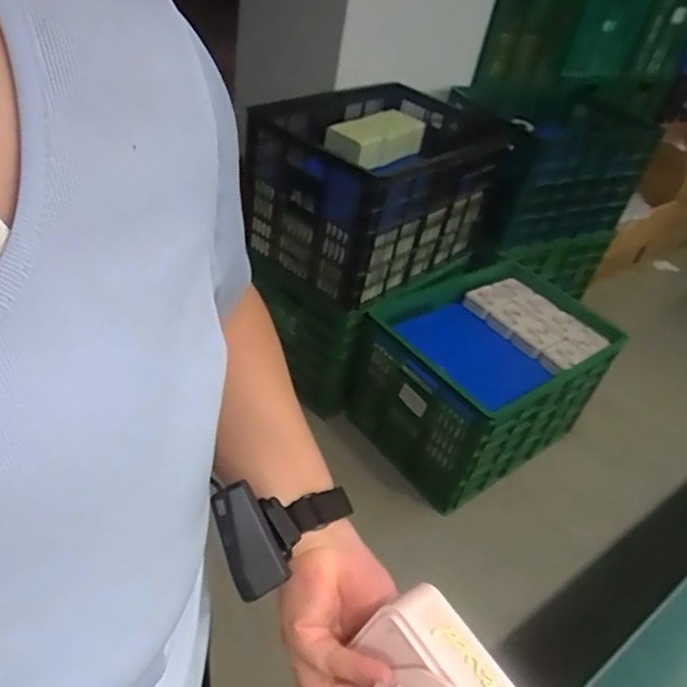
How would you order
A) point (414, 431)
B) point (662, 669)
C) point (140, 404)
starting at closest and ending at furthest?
point (140, 404) → point (662, 669) → point (414, 431)

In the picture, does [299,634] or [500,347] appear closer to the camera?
[299,634]

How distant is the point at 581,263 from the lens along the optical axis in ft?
7.276

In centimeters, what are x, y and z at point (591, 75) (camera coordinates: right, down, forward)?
(96.5, -104.4, 236.5)

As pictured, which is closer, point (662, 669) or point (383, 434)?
point (662, 669)

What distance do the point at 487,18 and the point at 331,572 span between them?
7.276 ft

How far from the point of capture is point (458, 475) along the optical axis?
1552mm

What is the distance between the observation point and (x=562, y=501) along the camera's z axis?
5.851 feet

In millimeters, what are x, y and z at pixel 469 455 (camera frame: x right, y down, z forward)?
(312, 278, 1504)

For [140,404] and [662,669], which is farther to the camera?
[662,669]

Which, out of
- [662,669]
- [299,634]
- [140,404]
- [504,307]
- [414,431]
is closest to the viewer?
[140,404]

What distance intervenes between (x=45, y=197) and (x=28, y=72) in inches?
1.51

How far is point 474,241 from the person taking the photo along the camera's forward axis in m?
1.913

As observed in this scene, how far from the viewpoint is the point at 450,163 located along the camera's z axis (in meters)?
1.650

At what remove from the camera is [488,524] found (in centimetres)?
181.7

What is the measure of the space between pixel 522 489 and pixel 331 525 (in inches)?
60.14

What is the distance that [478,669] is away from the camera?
14.78 inches

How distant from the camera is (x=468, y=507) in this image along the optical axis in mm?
1853

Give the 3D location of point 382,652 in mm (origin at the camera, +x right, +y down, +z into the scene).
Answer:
(25, 199, 390)

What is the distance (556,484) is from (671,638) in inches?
46.09

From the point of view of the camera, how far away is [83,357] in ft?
0.712

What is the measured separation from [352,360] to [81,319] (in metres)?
1.490

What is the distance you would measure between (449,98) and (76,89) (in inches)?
75.99
